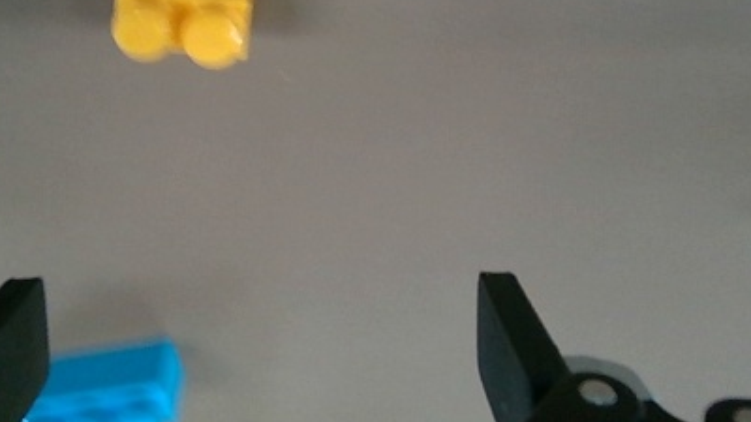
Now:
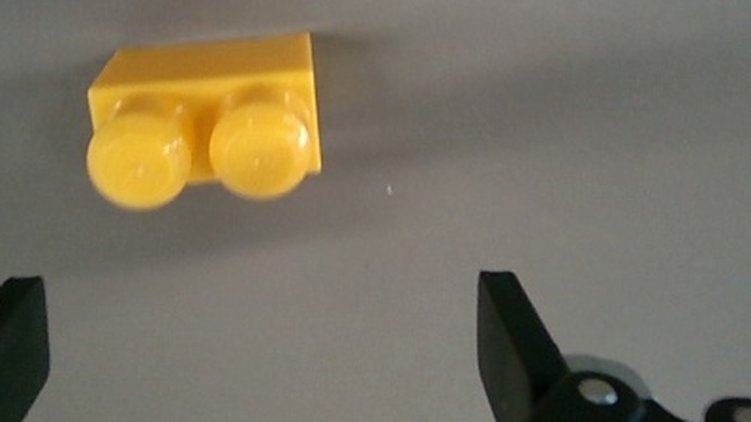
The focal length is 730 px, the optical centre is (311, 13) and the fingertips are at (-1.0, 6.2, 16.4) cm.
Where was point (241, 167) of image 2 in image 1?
[199, 48]
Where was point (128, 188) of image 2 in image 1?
[136, 49]
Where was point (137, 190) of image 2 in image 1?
[141, 51]
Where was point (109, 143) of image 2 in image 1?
[125, 20]
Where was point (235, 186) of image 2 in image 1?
[196, 59]
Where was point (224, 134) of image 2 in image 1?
[192, 28]
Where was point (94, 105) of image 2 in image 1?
out of view
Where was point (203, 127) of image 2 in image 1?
[180, 20]
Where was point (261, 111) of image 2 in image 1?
[215, 18]
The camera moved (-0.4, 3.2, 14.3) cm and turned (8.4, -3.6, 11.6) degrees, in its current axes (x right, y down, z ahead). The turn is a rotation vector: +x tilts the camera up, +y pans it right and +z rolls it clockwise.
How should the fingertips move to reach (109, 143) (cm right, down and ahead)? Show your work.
In image 1: (125, 20)
Lens distortion: small
With the camera's turn undone = (125, 20) rotated by (-8.4, 3.6, -11.6) degrees = (186, 159)
Disparity in x = 186 − 109 = 77 px
Pixels from centre = 186 − 311 = -125 px
Depth = (focal length × move right − pixels from centre × move ahead) ÷ disparity = (730 × (-0.4) − (-125) × 14.3) ÷ 77 = (-292 − (-1787.5)) ÷ 77 = 1495.5 ÷ 77 = 19.4 cm
Right of the camera = (x − centre x) × depth ÷ focal length = (109 − 311) × 19.4 ÷ 730 = -5.4 cm
Down from the camera = (y − centre y) × depth ÷ focal length = (143 − 13) × 19.4 ÷ 730 = 3.5 cm
From the fingertips = (right, down, depth) − fingertips = (-5.4, 3.5, 19.4) − (-1.0, 6.2, 16.4) = (-4.4, -2.7, 3.0) cm
Between the fingers? no
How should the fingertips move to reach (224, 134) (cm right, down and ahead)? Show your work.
In image 1: (192, 28)
Lens distortion: small
With the camera's turn undone = (192, 28) rotated by (-8.4, 3.6, -11.6) degrees = (253, 154)
Disparity in x = 253 − 224 = 29 px
Pixels from centre = 253 − 311 = -58 px
Depth = (focal length × move right − pixels from centre × move ahead) ÷ disparity = (730 × (-0.4) − (-58) × 14.3) ÷ 29 = (-292 − (-829.4)) ÷ 29 = 537.4 ÷ 29 = 18.5 cm
Right of the camera = (x − centre x) × depth ÷ focal length = (224 − 311) × 18.5 ÷ 730 = -2.2 cm
Down from the camera = (y − centre y) × depth ÷ focal length = (134 − 13) × 18.5 ÷ 730 = 3.1 cm
From the fingertips = (right, down, depth) − fingertips = (-2.2, 3.1, 18.5) − (-1.0, 6.2, 16.4) = (-1.2, -3.1, 2.1) cm
Between the fingers? no
